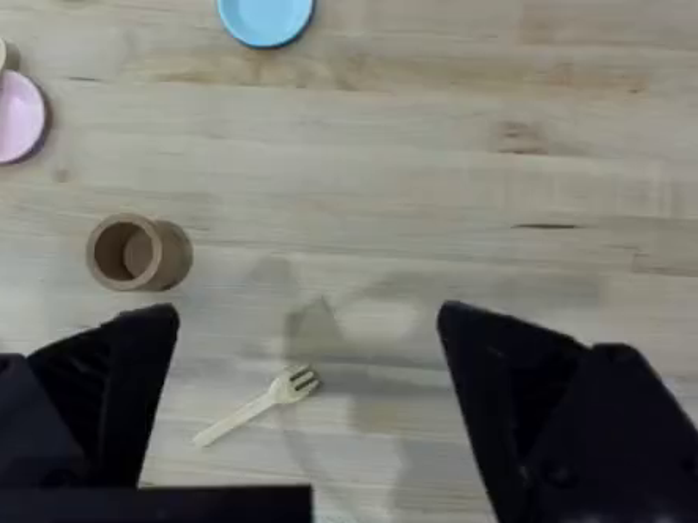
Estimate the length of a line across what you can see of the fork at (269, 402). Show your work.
True size ≈ 10.6 cm
Opposite edges: (209, 445), (314, 370)
Apparent size = √((314 - 209)² + (445 - 370)²) = 129 px
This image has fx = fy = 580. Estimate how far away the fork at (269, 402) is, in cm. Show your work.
Depth = focal length · true size / apparent size = 580 · 10.6 / 129 = 47.7 cm
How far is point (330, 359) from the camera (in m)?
0.469
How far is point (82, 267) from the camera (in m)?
0.485
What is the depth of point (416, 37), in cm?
47.8
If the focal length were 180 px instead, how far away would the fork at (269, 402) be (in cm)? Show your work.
Depth = focal length · true size / apparent size = 180 · 10.6 / 129 = 14.8 cm
